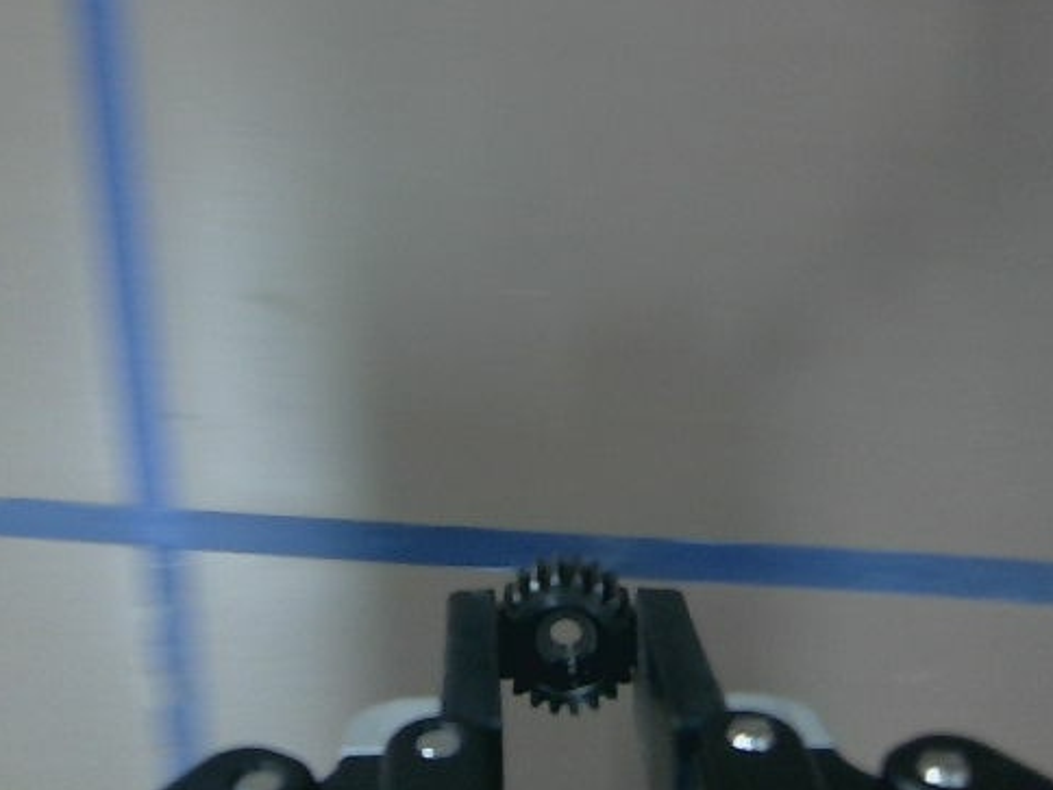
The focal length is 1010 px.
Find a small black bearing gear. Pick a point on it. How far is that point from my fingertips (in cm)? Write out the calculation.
Where the fingertips would meet: pixel (564, 653), depth ≈ 16.0 cm
Small black bearing gear: pixel (564, 612), depth ≈ 14.4 cm
Forward = object depth − fingertip depth = 14.4 − 16.0 = -1.6 cm
Right of the fingertips ≈ -0.1 cm
Down from the fingertips ≈ -1.2 cm
Straight-line distance = √(forward² + right² + down²) = √((-1.6)² + (-0.1)² + (-1.2)²) = 2.0 cm
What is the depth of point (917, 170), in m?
0.195
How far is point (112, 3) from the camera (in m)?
0.203
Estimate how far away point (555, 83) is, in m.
0.198
